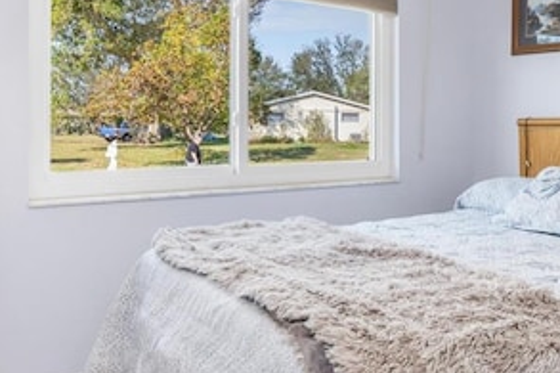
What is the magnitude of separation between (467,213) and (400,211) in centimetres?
72

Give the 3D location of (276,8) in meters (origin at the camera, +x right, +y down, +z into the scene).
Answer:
(-0.02, -0.98, 3.51)

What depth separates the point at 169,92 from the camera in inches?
130

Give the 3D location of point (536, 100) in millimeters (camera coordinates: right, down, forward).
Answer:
(1515, -503, 3574)

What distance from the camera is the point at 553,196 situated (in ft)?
8.80

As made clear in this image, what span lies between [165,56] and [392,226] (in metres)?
1.41

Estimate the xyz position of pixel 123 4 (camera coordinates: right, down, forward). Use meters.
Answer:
(-0.73, -0.87, 3.16)

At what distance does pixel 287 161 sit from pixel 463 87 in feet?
4.27

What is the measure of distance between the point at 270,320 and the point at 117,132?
5.95 ft

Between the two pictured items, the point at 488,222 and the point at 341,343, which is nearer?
the point at 341,343

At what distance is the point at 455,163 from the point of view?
4026mm

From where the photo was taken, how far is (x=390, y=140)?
12.7 feet

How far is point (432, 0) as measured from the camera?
151 inches

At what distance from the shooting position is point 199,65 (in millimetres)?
3352

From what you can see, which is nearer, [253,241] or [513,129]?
[253,241]

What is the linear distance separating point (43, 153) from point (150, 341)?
1.26 metres

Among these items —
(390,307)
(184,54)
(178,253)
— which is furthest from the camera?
(184,54)

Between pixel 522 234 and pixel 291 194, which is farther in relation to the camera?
pixel 291 194

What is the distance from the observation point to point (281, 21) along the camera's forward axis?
11.6ft

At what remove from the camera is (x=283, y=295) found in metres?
1.72

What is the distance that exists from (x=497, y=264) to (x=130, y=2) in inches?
83.6

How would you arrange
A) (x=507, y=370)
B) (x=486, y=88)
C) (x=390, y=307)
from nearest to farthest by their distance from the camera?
(x=507, y=370) → (x=390, y=307) → (x=486, y=88)

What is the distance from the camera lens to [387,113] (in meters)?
3.85
